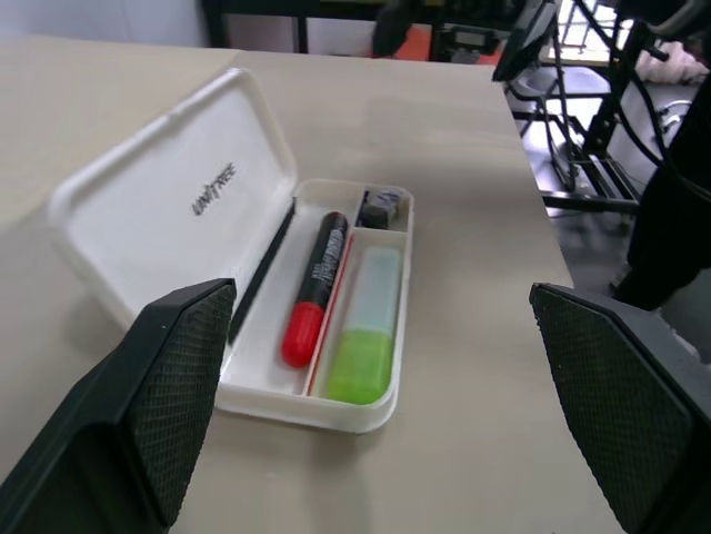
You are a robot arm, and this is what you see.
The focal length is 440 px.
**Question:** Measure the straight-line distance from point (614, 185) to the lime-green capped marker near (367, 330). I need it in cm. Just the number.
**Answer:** 139.0

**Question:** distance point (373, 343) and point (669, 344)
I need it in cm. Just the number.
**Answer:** 13.2

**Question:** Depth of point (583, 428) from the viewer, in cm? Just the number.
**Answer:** 8.0

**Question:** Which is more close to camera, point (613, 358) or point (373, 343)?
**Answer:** point (613, 358)

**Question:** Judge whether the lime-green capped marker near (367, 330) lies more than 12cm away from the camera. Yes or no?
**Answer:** yes

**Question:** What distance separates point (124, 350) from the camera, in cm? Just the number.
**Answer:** 6.6

